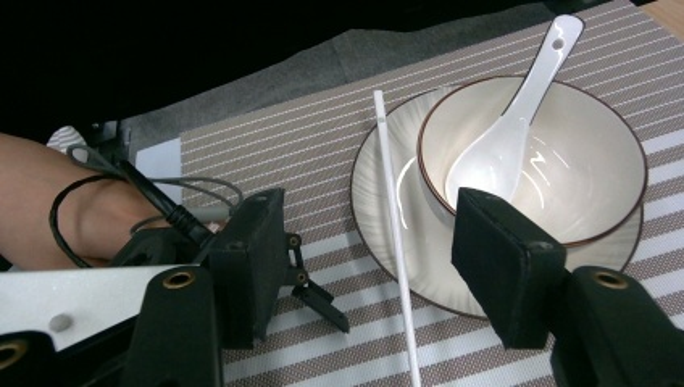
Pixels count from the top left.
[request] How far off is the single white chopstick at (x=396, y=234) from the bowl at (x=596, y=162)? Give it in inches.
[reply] About 4.9 inches.
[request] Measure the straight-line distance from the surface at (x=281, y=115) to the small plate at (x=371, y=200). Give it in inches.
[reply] About 5.5 inches.
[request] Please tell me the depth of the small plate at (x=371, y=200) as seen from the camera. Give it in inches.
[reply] About 10.1 inches.
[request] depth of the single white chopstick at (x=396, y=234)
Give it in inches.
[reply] About 8.6 inches.
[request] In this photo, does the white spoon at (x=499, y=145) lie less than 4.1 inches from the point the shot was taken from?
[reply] No.
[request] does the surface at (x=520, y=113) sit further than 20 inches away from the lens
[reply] No.
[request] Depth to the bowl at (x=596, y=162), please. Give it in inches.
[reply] About 8.0 inches.
